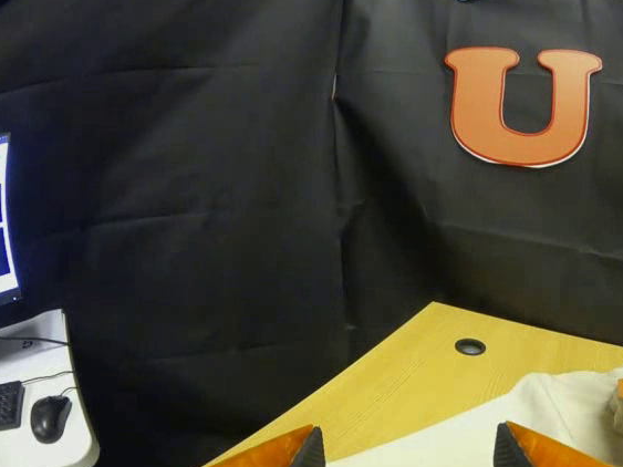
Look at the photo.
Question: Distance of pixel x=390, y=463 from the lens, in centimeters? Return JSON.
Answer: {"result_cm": 28.1}

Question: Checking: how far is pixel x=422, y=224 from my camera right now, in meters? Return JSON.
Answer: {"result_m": 0.674}

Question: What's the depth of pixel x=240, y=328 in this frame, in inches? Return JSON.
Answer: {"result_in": 28.8}

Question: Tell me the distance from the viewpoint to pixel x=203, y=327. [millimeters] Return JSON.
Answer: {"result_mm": 707}

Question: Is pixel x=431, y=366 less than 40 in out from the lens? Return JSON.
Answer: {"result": true}

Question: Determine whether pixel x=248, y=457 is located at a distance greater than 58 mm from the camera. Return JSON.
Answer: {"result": true}

